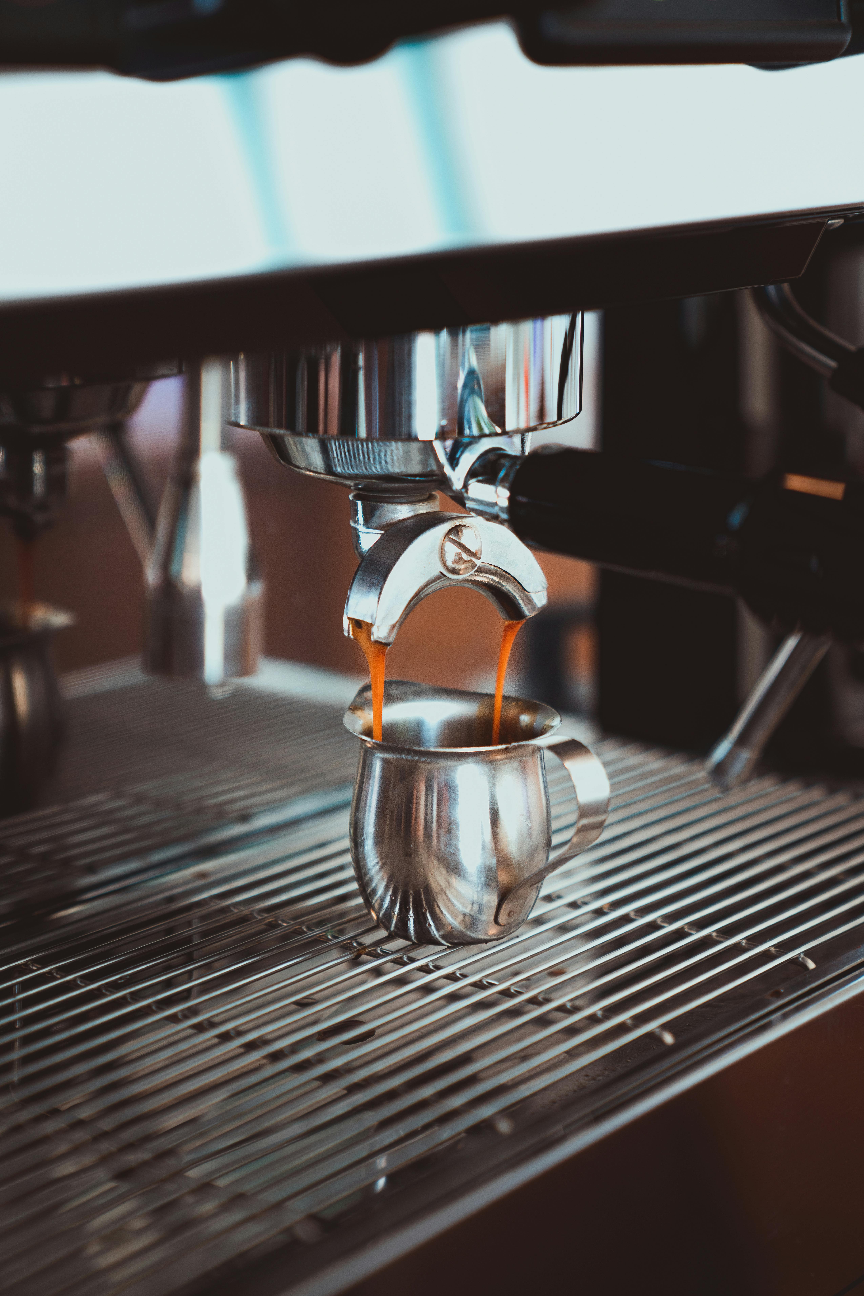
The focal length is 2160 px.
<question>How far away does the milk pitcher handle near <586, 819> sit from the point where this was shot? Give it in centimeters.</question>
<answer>Roughly 59.5cm.</answer>
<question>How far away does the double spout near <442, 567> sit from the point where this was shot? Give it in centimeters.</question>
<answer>Roughly 55.4cm.</answer>
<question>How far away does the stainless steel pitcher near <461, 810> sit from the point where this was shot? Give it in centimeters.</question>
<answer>Roughly 57.0cm.</answer>
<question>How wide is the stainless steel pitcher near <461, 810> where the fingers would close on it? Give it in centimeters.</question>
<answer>I'd estimate 6.6cm.</answer>
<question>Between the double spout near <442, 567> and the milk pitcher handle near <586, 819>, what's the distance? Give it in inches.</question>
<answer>That's roughly 3.5in.</answer>
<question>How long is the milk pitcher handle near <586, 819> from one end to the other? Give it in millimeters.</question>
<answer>About 53mm, I think.</answer>
